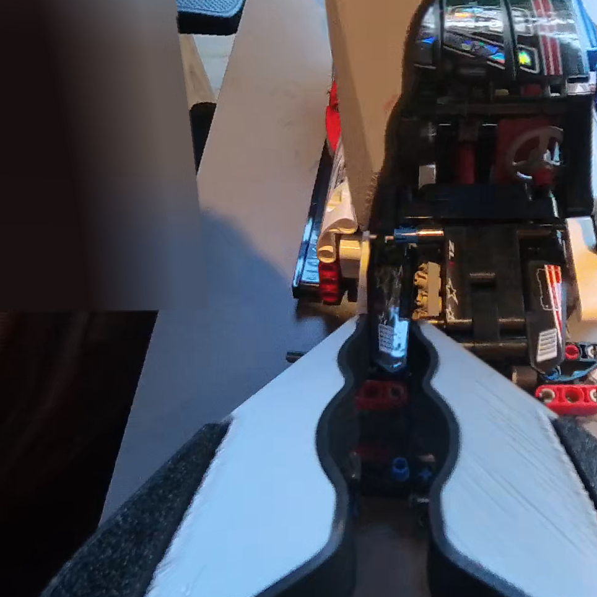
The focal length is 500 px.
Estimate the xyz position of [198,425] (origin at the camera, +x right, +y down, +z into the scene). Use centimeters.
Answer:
(-3.6, 4.9, 19.3)

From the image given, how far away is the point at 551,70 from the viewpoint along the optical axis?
0.17 meters

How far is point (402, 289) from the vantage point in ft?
0.50

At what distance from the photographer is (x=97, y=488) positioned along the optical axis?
279 millimetres

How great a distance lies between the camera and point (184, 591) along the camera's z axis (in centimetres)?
6.5

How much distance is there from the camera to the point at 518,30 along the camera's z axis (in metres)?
0.18

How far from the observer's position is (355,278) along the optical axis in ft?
0.65

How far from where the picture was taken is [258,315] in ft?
0.72

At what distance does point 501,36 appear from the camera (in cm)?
18.4

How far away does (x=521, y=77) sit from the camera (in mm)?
173

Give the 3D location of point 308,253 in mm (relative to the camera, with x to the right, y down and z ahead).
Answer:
(6, -17, 217)
